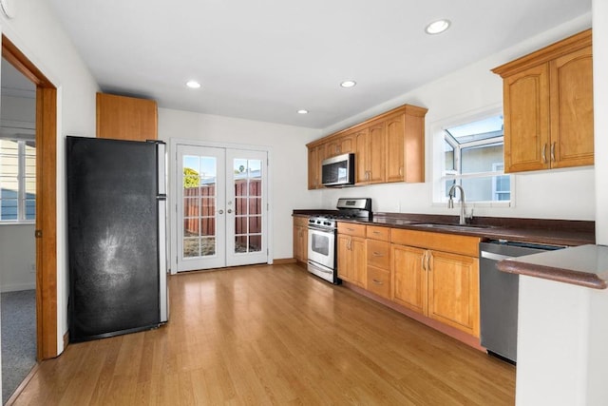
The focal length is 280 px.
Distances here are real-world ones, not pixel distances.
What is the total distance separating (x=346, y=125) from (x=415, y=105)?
1.51m

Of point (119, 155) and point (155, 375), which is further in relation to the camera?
point (119, 155)

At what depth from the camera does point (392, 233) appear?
297cm

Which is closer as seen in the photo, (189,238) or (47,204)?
(47,204)

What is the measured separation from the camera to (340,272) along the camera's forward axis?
384cm

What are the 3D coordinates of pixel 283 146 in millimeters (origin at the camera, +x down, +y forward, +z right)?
(-1038, 5254, -378)

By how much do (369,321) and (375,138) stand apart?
231cm

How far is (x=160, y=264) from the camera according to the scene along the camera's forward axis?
2.62 m

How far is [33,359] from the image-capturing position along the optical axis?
2082 millimetres

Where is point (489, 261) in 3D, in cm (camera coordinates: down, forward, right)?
(43, 207, 136)

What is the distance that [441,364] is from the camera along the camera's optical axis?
2025 millimetres

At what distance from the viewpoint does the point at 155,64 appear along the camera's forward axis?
9.47 ft

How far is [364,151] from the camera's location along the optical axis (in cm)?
405

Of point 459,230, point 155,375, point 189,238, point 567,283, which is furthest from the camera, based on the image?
point 189,238

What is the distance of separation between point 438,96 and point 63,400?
4.12 m

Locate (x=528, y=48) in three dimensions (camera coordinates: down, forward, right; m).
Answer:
(-1.32, 2.44, 1.93)

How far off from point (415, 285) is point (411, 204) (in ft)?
4.08

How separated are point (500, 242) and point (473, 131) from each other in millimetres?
1558

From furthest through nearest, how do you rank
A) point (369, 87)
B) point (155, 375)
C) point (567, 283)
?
point (369, 87) > point (155, 375) > point (567, 283)

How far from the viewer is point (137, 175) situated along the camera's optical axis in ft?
8.32

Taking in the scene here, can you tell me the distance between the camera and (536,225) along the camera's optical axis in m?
2.36

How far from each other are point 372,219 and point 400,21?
2412 mm

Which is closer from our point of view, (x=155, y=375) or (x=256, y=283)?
(x=155, y=375)
